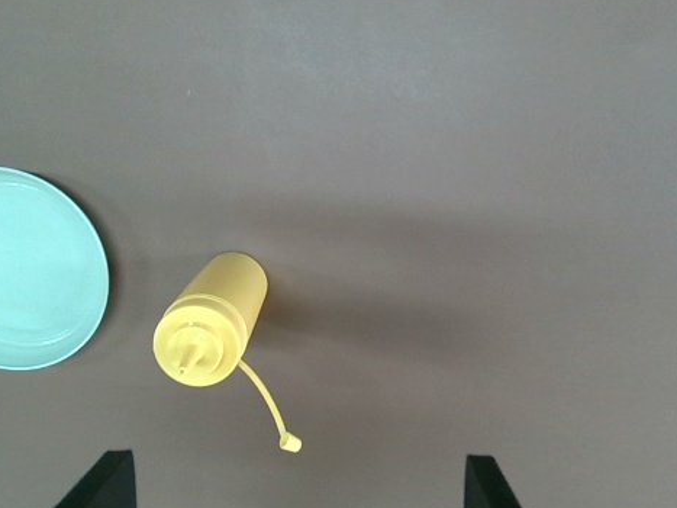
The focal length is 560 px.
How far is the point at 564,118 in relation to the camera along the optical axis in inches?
20.09

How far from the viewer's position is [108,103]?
51.8cm

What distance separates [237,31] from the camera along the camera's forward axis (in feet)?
1.65

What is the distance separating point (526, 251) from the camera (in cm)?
53.8

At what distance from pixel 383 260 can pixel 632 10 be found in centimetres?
31.2

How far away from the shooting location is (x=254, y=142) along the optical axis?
0.52 m

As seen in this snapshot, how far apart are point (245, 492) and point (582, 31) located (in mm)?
567

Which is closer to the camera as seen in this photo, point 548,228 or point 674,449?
point 548,228

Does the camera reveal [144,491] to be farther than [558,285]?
Yes

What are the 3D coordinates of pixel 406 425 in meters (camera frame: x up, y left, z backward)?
(-0.180, -0.071, -0.583)

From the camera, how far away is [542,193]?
0.53 meters

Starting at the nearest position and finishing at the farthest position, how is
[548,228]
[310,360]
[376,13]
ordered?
[376,13] < [548,228] < [310,360]

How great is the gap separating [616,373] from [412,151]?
308mm

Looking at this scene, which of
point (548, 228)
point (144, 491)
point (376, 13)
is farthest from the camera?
point (144, 491)

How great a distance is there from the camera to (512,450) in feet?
1.92

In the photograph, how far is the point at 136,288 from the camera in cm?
55.7

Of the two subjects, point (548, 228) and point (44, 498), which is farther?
point (44, 498)

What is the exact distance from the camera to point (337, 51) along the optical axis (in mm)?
503

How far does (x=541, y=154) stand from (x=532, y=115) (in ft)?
0.12

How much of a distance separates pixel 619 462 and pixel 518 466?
10.8 centimetres

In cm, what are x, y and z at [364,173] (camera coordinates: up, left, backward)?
(7.5, -2.4, -52.6)

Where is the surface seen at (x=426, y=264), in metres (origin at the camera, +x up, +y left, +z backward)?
(-0.011, -0.086, -0.543)

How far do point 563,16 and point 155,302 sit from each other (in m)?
0.46
